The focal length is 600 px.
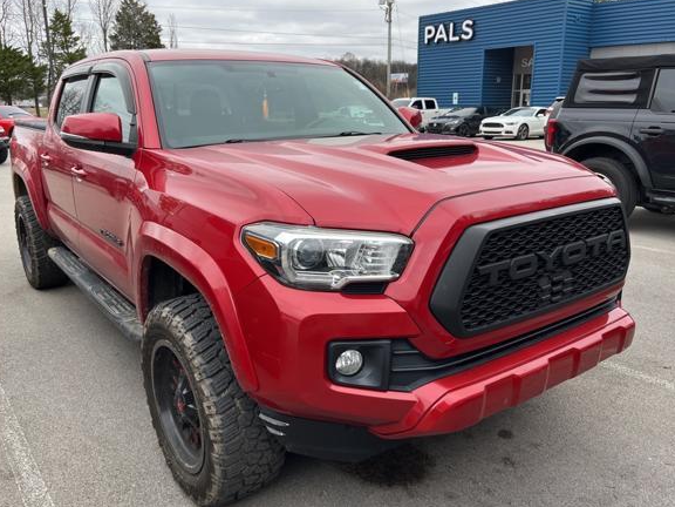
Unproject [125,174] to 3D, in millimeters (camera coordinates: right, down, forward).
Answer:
(-1036, -387, 2910)

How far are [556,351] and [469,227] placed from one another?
662 millimetres

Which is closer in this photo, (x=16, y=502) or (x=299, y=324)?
(x=299, y=324)

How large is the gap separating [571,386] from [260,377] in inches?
86.8

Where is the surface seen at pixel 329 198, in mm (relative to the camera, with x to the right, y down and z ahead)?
(-26, -186, 2049)

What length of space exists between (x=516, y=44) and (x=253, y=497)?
32.1 metres

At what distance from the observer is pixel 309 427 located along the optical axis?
2.07 meters

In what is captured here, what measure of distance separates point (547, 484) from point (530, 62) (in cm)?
3471

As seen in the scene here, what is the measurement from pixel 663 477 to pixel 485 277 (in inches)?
56.5

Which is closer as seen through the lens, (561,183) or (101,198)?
(561,183)

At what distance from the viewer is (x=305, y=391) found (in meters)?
1.95

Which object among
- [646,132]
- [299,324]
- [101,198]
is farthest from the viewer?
[646,132]

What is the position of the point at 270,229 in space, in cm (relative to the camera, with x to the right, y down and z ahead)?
(-23, -8, 201)

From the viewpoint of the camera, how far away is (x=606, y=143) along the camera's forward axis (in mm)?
7064

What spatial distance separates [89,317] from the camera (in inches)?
183

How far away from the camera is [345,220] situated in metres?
1.99

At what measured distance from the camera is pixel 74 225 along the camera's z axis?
395cm

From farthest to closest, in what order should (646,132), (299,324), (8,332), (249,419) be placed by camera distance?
(646,132) > (8,332) > (249,419) > (299,324)

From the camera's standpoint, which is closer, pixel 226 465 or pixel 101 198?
pixel 226 465

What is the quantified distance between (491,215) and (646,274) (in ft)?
14.2

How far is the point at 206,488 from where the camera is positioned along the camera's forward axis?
2.35 m

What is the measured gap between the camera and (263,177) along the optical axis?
2230 mm

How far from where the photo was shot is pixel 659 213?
28.5 feet
